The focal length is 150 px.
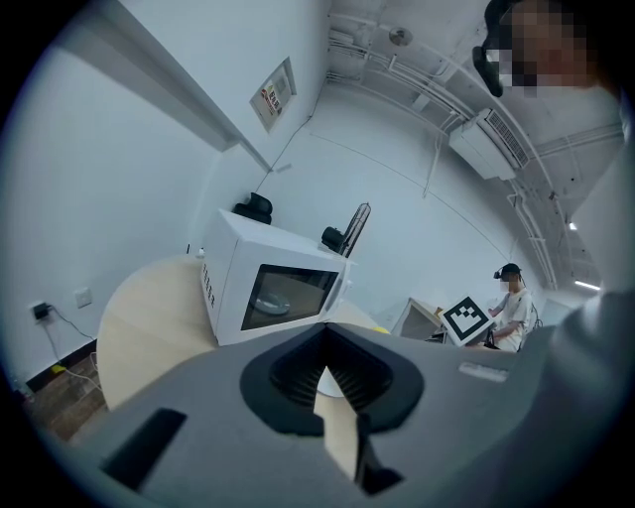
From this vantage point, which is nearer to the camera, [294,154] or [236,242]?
[236,242]

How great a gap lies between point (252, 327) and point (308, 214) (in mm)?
1511

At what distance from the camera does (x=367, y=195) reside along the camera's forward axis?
1658mm

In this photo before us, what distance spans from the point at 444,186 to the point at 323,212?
1.742 meters

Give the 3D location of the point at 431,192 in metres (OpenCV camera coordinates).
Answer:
(1.451, -0.778, 1.639)

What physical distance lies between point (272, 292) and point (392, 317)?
2081 mm

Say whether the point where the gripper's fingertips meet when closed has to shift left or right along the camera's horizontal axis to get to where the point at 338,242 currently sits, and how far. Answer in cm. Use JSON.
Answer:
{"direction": "right", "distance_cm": 13.9}

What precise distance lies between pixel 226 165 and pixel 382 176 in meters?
1.639

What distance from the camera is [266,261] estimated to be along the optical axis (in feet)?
0.866

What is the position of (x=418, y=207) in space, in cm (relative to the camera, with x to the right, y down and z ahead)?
(123.4, -56.0, 166.8)

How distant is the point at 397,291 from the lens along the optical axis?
1809mm

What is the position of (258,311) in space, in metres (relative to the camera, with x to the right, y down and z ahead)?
(-0.135, 0.128, 0.297)

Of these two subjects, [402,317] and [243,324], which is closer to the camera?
[243,324]

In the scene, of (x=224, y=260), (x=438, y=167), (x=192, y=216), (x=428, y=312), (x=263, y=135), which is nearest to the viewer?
(x=224, y=260)

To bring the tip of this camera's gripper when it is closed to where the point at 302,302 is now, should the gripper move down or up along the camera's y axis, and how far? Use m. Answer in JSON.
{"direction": "down", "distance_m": 0.085}

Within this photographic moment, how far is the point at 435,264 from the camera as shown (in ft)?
5.764

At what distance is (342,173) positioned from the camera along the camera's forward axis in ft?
5.347

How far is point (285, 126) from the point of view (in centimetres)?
126.8

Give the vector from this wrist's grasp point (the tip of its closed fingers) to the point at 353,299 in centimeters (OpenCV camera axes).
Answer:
(40.7, 54.6, 171.1)

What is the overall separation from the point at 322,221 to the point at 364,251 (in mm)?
603

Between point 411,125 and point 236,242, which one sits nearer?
point 236,242

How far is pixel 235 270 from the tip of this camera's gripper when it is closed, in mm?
197

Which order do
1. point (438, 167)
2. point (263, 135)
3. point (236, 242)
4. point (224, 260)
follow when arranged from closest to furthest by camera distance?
point (236, 242)
point (224, 260)
point (263, 135)
point (438, 167)

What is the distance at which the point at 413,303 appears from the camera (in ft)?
5.730

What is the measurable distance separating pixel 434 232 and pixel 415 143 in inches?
48.69

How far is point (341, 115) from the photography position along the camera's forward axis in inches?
59.93

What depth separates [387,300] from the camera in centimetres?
182.7
